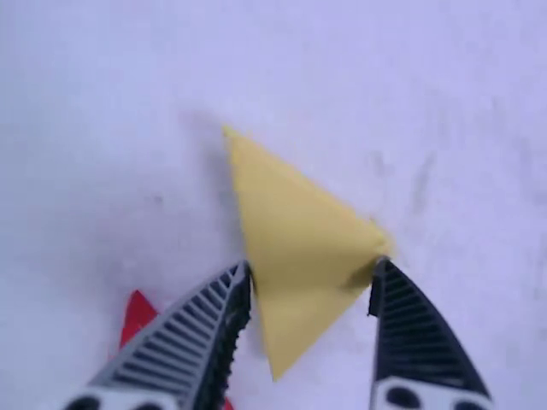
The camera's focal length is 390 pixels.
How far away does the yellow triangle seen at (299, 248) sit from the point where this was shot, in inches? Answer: 4.6
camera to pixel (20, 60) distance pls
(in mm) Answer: 105
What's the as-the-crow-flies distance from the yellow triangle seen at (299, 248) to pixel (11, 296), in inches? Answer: 4.1
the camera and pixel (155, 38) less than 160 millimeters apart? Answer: Yes.
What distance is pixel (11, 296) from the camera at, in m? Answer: 0.136
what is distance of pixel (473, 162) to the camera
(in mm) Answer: 113
